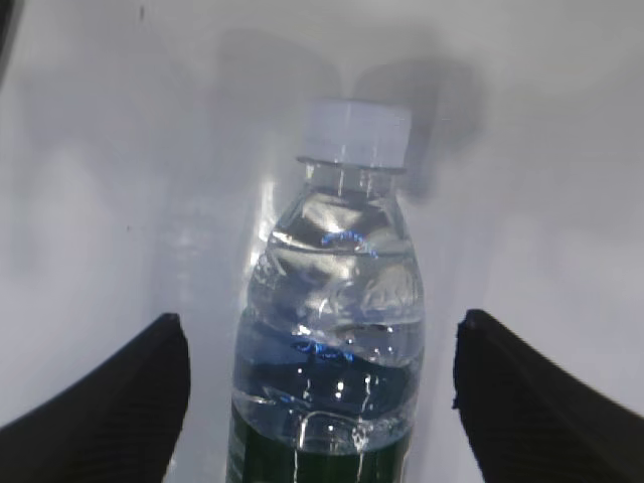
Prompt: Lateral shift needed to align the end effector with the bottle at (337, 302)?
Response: 0.5 cm to the right

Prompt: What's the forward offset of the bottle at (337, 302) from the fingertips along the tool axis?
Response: 1.7 cm

